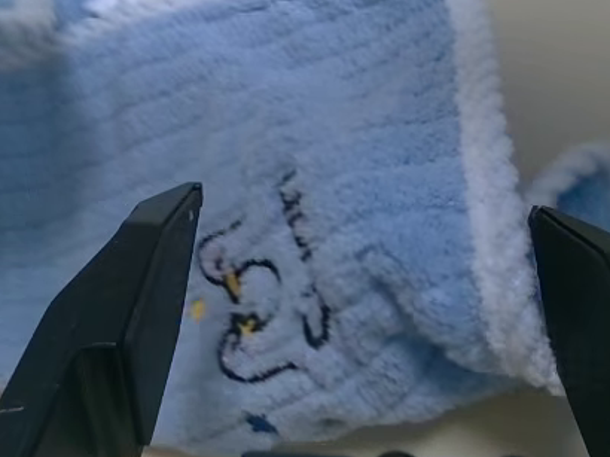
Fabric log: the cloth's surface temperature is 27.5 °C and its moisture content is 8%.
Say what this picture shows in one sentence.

A soft blue cloth with a pale fluffy border and dark stitched markings lies between two black gripper fingers.

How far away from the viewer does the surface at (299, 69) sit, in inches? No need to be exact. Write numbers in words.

seven inches

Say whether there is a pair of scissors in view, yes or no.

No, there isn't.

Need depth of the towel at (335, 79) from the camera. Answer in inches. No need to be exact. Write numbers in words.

six inches

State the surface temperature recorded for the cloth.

27.5 °C

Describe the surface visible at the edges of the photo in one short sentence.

It is a plain, pale beige or off-white surface.

